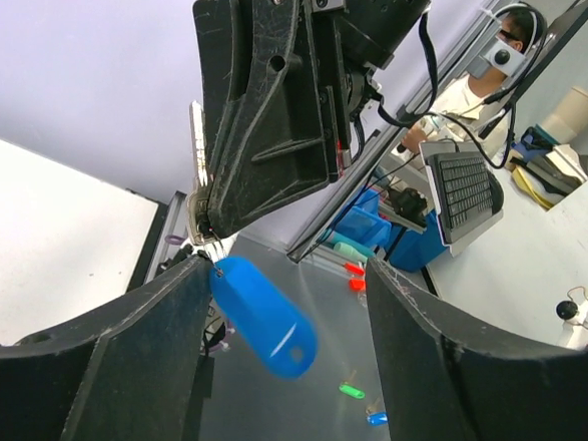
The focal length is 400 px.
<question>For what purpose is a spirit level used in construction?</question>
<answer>A spirit level is used to check whether a surface is truly horizontal or vertical.</answer>
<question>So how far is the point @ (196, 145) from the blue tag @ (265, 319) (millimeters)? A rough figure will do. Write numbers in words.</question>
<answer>seventy-six millimetres</answer>
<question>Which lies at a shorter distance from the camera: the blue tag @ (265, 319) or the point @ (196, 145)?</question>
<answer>the blue tag</answer>
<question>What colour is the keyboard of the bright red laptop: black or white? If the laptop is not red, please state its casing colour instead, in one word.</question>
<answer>Silver</answer>
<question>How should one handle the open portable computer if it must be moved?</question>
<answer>One should close its lid gently, disconnect any attached cables and support it from beneath with both hands.</answer>
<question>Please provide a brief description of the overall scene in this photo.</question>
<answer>A black mechanical gripper holds a slender metal piece near a bright blue item, with two dark fingers visible along the lower edge. Beyond them is a grey surface with small colourful objects on it. A laptop, cables and a person appear in the background at the upper right.</answer>
